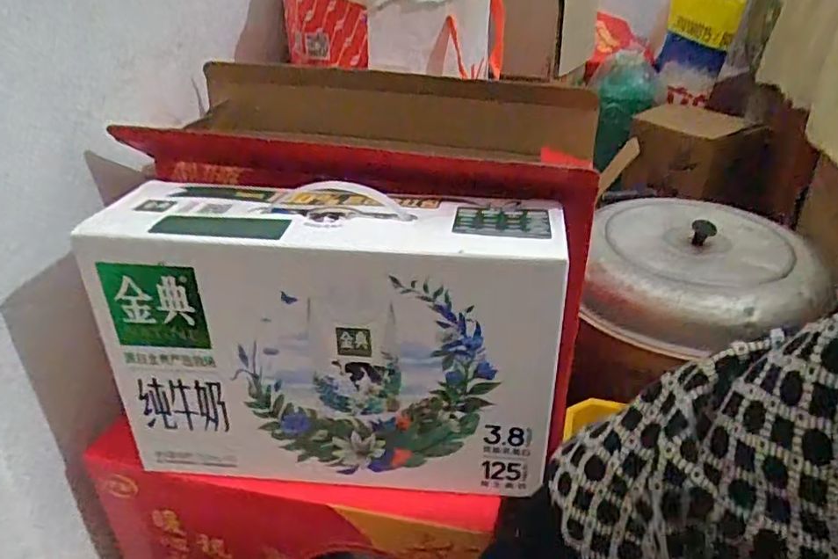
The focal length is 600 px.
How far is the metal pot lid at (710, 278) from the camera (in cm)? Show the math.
Edge pixels: (587, 262), (833, 297)
Physical size: about 30.4 cm
Size in pixels = sqrt((833 - 587)^2 + (297 - 262)^2) = 248 px
Distance = focal length * physical size / size in pixels = 600 * 30.4 / 248 = 73.5 cm
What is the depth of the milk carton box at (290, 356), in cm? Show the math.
Edge pixels: (71, 247), (568, 281)
Physical size: about 38.9 cm
Size in pixels = sqrt((568 - 71)^2 + (281 - 247)^2) = 498 px
Distance = focal length * physical size / size in pixels = 600 * 38.9 / 498 = 46.9 cm
